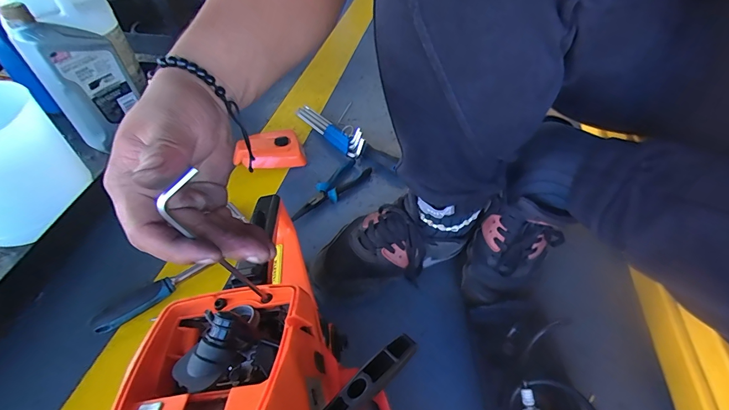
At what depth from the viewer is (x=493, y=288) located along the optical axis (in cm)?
47.1

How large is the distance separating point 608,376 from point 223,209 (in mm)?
475

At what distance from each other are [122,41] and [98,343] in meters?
0.50

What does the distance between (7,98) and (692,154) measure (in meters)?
0.78

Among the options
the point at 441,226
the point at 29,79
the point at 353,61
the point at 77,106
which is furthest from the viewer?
the point at 353,61

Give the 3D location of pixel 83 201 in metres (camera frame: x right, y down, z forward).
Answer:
(-0.370, -0.004, 0.483)

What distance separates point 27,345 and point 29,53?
38.5cm

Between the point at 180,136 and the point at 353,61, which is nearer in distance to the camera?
the point at 180,136

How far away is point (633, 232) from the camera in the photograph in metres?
0.32

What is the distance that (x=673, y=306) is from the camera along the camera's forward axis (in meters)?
0.36

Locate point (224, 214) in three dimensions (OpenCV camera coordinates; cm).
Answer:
(-10.4, 0.7, 27.3)

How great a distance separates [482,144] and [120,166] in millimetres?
256

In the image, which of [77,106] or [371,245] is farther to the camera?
[77,106]

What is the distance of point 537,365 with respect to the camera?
16.97 inches

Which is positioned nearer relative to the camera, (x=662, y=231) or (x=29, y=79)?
(x=662, y=231)

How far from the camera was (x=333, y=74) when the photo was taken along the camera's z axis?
3.044 ft

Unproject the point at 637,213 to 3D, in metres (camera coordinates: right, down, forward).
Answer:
(0.234, 0.007, 0.315)

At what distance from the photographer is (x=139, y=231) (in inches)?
8.19

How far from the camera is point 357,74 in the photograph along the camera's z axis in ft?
3.13

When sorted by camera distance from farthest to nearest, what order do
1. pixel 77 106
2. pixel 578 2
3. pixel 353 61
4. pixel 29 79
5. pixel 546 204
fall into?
pixel 353 61 → pixel 29 79 → pixel 77 106 → pixel 546 204 → pixel 578 2

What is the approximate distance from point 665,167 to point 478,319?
10.42 inches

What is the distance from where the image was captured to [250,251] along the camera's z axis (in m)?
0.23

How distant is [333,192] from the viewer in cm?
62.8
